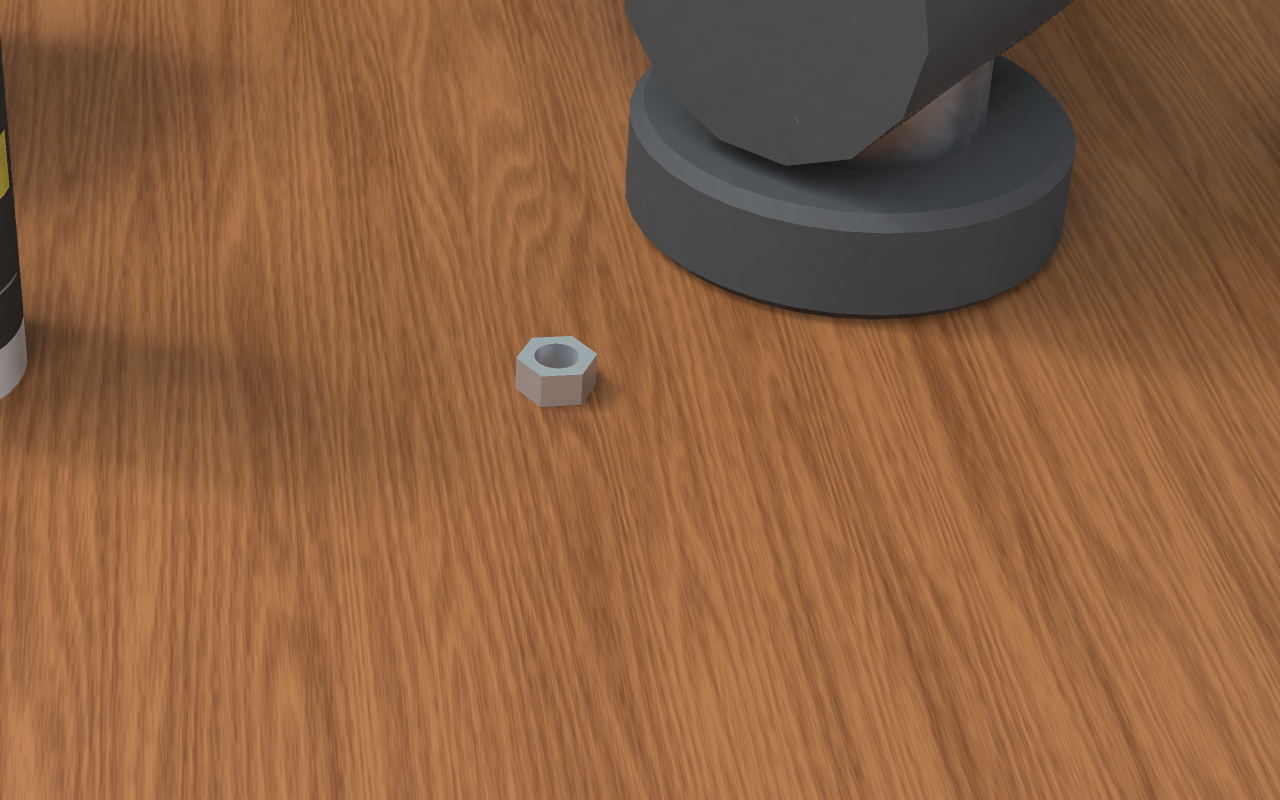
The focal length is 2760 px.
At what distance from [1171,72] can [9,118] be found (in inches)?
15.11

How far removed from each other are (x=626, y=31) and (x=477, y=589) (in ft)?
1.025

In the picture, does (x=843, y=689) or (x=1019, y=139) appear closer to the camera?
(x=843, y=689)

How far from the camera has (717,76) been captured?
30.62 inches

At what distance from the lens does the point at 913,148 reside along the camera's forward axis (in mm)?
792

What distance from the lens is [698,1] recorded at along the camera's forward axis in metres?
0.770

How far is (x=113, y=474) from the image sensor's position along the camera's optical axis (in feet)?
2.330

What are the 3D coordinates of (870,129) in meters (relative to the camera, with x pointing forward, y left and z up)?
(0.754, -0.063, 0.074)

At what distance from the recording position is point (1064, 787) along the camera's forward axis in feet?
2.065

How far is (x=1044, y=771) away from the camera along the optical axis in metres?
0.633

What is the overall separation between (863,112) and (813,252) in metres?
0.046

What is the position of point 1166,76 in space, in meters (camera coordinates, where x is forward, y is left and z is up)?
(0.931, -0.177, 0.109)

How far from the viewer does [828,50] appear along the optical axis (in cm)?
75.1

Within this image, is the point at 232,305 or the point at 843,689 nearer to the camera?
the point at 843,689

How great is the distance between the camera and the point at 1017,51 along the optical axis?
3.085 ft

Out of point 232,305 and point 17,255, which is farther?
point 232,305

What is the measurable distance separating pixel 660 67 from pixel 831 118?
0.189ft

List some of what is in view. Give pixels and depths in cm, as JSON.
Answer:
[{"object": "nut", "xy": [556, 371], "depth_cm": 74.2}]
